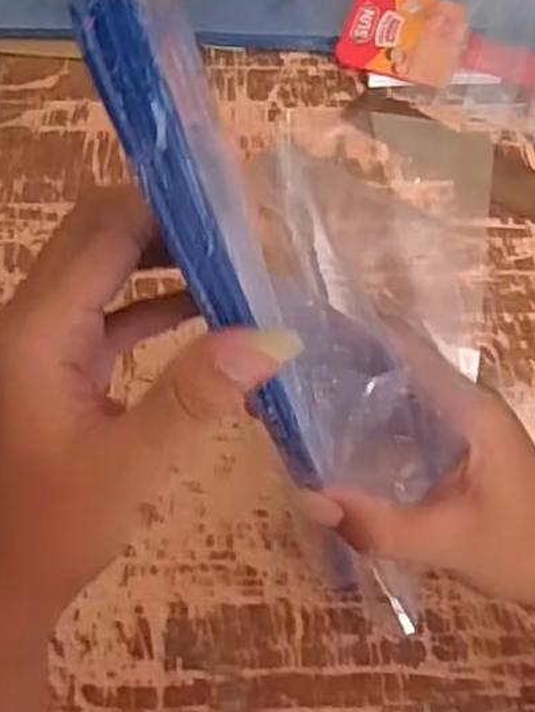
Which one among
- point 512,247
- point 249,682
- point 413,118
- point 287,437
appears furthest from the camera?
point 413,118

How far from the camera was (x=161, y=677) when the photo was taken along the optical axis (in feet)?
1.44

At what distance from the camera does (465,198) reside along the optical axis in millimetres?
624

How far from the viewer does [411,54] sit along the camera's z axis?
681 mm

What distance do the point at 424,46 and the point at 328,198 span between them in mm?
181

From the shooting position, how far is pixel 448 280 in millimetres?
581

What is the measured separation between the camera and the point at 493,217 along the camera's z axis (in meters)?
0.61

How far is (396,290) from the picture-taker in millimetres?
575

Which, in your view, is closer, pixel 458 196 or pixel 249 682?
pixel 249 682

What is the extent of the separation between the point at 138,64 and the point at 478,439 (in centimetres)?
23.6

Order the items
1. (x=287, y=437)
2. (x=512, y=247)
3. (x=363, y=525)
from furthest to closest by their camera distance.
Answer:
(x=512, y=247) > (x=363, y=525) > (x=287, y=437)

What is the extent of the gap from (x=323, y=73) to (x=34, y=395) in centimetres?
52.0

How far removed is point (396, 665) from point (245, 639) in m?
0.08

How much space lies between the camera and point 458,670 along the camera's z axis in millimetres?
450

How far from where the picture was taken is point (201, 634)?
45.1 cm

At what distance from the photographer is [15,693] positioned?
27.9cm

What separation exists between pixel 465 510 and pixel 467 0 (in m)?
0.54

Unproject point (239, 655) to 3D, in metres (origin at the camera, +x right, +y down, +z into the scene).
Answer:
(-0.015, 0.154, 0.446)

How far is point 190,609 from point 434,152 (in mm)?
395

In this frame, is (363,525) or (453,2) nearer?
(363,525)

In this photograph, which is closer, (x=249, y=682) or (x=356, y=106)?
(x=249, y=682)

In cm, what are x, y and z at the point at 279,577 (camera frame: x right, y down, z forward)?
(0.6, 12.0, 46.8)

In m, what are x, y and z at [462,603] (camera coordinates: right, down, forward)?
(0.104, 0.131, 0.462)
